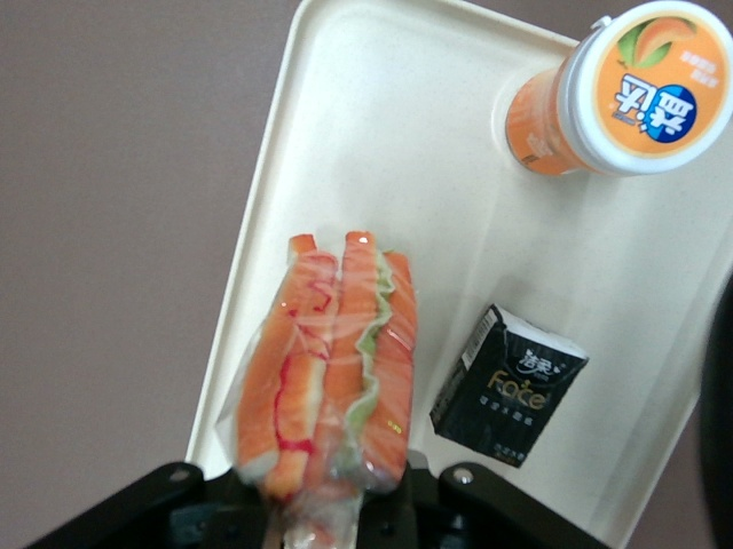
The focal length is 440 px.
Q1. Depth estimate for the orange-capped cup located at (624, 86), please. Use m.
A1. approx. 0.142 m

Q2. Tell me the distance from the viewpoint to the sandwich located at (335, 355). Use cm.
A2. approx. 11.9 cm

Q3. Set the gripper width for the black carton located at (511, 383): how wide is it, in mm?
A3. approx. 54 mm

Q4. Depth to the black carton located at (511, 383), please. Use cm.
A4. approx. 22.2 cm

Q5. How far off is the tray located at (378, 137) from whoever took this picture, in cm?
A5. approx. 22.4 cm

